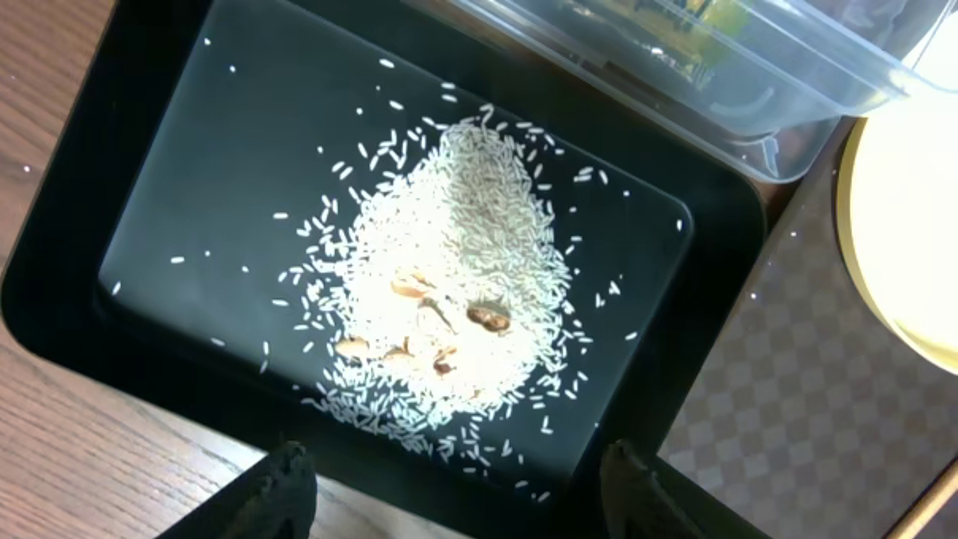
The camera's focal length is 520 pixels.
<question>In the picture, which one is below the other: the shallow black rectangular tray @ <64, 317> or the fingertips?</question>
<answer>the fingertips</answer>
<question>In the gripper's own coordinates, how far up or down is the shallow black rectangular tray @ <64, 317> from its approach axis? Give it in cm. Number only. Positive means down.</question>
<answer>3.8</answer>
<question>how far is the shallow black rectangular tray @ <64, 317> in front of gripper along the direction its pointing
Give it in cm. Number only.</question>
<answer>12.2</answer>
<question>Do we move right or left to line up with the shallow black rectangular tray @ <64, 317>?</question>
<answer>left</answer>
